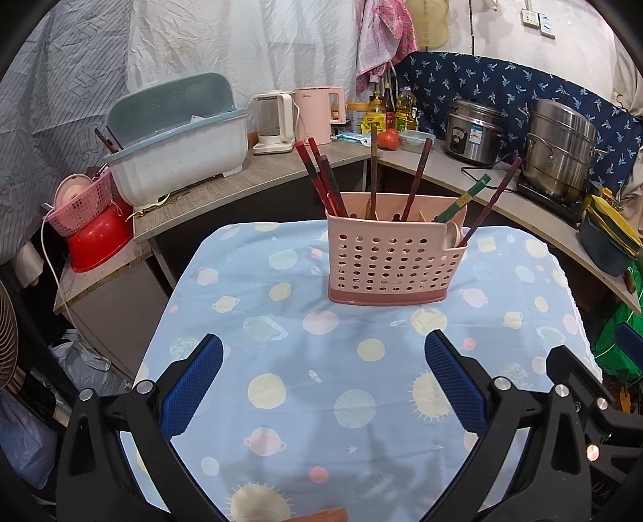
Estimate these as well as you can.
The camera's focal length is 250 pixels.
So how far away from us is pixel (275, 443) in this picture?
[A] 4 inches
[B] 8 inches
B
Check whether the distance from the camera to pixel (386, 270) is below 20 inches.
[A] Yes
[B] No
A
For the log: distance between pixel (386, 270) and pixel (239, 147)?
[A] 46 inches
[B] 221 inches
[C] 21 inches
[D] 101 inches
C
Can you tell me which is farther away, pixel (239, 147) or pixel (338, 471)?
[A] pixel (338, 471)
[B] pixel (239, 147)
B
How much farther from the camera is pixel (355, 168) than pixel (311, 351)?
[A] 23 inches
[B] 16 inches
A
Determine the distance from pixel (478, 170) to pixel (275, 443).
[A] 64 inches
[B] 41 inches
B
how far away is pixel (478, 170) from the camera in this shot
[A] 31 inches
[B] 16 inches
A
